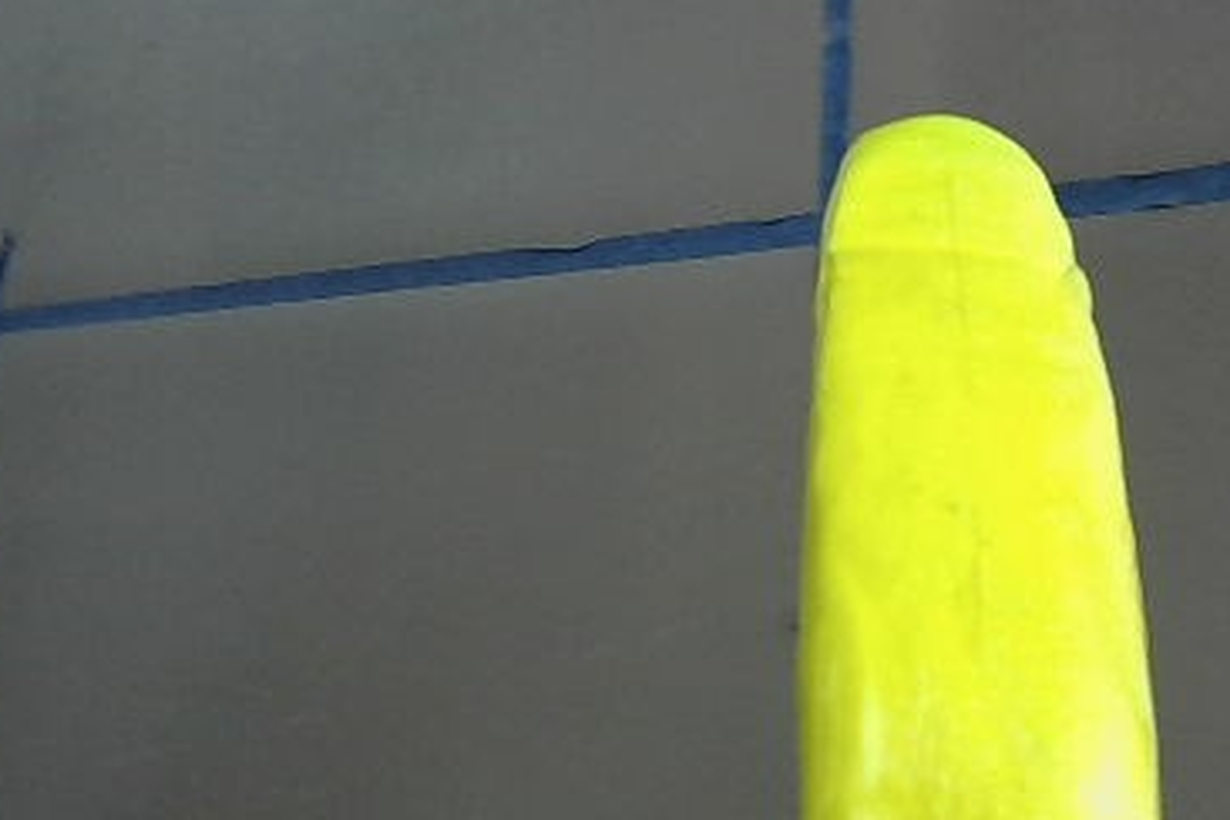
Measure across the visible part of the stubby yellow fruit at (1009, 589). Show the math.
Actual size ≈ 2.7 cm
Edges: (804, 589), (1137, 589)
Size in the image = 1137 - 804 = 333 px
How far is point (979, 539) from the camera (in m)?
0.125
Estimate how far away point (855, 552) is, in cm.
12.6
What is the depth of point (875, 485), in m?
0.129
